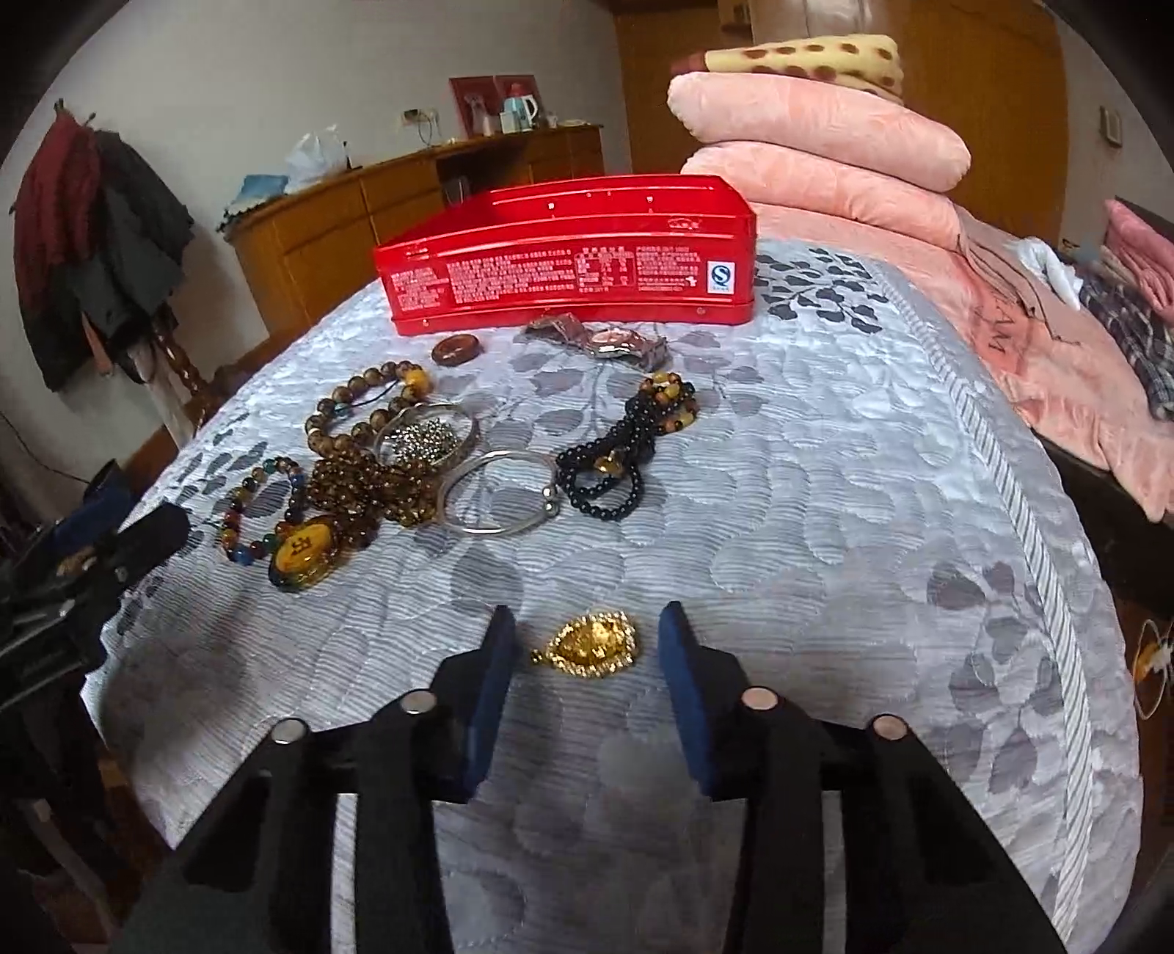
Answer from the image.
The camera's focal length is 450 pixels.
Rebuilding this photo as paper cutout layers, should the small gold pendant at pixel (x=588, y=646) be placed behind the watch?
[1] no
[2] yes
1

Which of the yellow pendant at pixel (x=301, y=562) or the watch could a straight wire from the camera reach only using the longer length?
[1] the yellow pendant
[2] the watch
2

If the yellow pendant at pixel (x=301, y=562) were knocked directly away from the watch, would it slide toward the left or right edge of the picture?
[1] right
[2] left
2

